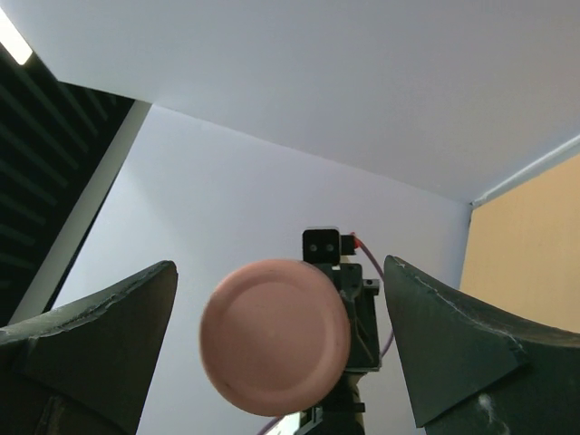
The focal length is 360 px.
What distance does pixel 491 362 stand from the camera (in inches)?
2.54

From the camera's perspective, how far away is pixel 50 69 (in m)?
0.91

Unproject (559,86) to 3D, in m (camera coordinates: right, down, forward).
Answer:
(0.427, -0.213, 0.564)

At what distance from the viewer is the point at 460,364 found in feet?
0.25

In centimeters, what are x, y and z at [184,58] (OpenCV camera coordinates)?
(-22.3, -33.6, 73.9)

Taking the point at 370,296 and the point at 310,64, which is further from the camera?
the point at 310,64

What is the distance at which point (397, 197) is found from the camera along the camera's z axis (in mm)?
948

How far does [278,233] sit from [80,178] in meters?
2.09

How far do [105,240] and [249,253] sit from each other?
34.2 centimetres

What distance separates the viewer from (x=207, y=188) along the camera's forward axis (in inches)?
35.43

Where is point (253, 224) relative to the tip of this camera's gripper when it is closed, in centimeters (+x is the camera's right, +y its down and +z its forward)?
(-9.0, -0.9, 74.1)

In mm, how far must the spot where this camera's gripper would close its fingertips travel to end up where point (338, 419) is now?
296

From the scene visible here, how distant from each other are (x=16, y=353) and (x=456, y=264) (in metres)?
0.98

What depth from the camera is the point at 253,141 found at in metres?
0.94

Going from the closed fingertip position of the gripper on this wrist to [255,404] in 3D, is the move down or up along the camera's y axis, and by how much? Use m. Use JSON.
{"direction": "down", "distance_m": 0.049}

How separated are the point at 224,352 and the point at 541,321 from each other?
2.091 ft

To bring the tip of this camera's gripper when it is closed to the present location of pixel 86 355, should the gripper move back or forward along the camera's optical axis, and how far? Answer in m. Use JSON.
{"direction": "back", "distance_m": 0.062}

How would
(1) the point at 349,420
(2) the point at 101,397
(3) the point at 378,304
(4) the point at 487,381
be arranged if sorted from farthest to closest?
(3) the point at 378,304
(1) the point at 349,420
(2) the point at 101,397
(4) the point at 487,381

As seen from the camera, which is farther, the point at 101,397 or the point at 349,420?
the point at 349,420

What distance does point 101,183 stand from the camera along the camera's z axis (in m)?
2.43

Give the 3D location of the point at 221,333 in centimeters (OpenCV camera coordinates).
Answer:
(-2.7, 4.4, 13.7)

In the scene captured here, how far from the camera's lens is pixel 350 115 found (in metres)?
0.77

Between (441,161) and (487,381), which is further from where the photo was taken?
(441,161)

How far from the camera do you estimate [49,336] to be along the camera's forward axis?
2.96 inches

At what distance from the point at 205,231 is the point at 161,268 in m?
0.76

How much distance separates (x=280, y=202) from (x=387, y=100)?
35.8 cm

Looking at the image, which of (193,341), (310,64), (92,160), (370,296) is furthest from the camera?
(92,160)
